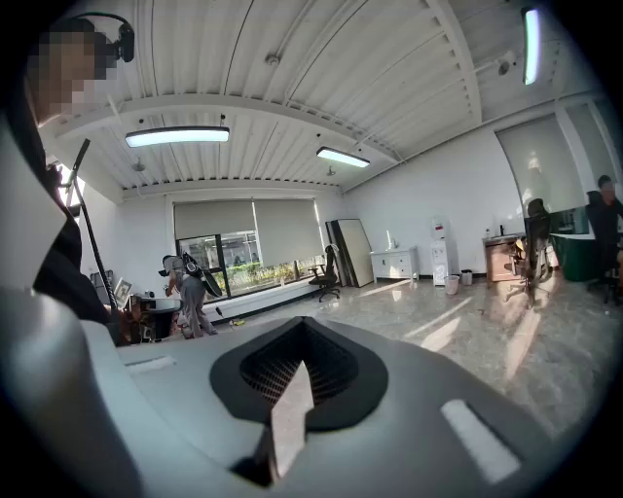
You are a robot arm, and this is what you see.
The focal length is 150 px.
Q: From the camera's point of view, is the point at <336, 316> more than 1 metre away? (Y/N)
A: Y.
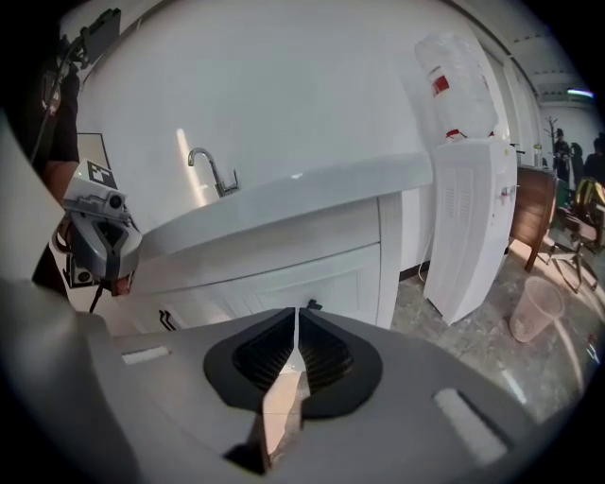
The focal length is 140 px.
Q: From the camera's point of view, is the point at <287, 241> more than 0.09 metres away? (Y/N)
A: Y.
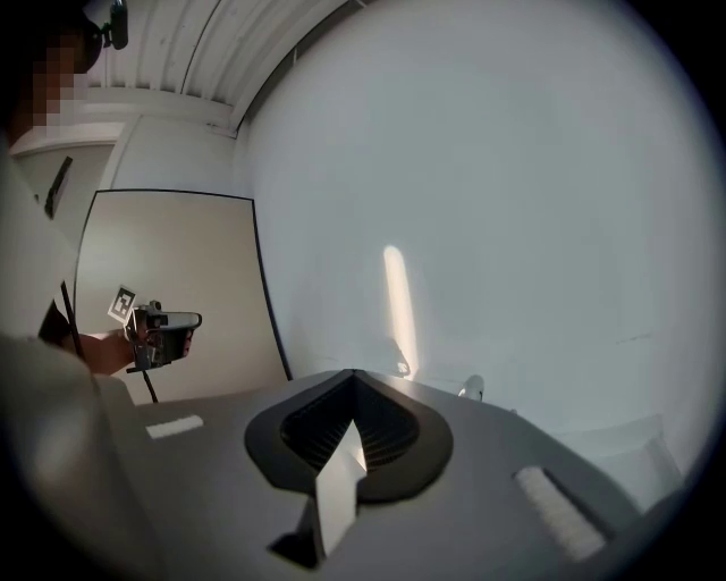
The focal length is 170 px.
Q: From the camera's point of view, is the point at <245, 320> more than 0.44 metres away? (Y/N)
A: Y.
